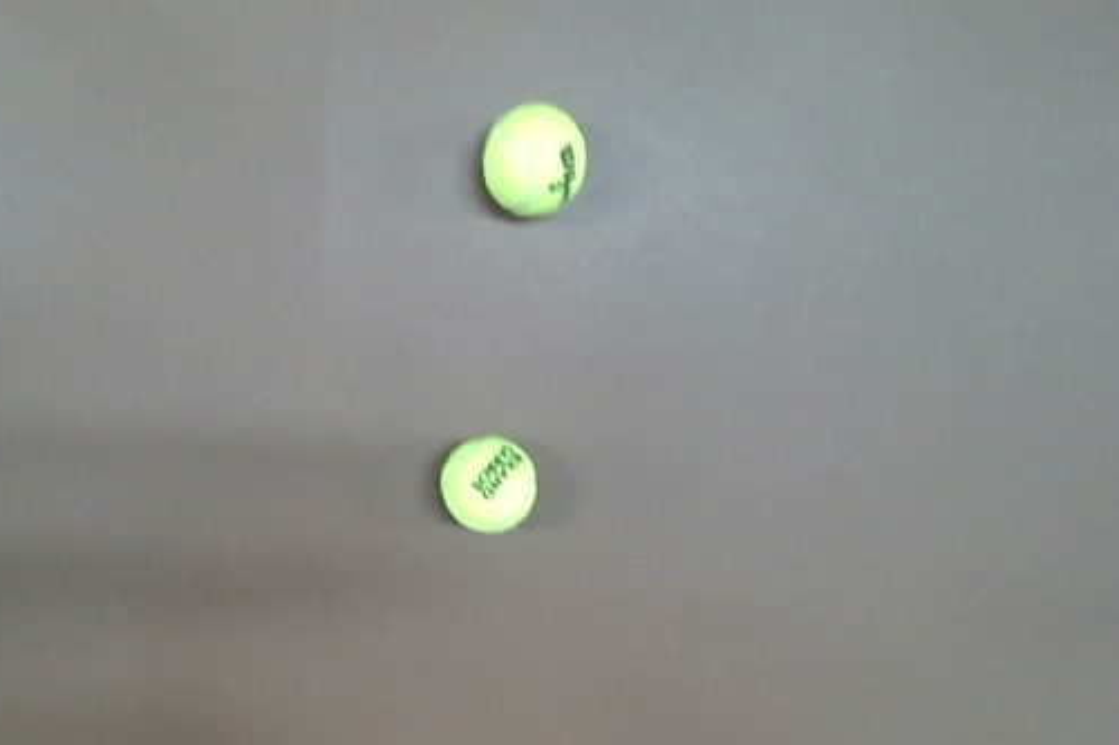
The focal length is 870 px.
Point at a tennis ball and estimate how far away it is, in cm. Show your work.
Pixel: (533, 157)
Edge pixels: (534, 104), (534, 215)
Size in the image = 215 - 104 = 111 px
Real size ≈ 6.8 cm
Distance = focal length × real size / size in the image = 870 × 6.8 / 111 = 53.3 cm
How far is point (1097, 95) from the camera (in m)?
0.586
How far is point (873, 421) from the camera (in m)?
0.642
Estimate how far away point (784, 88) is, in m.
0.587
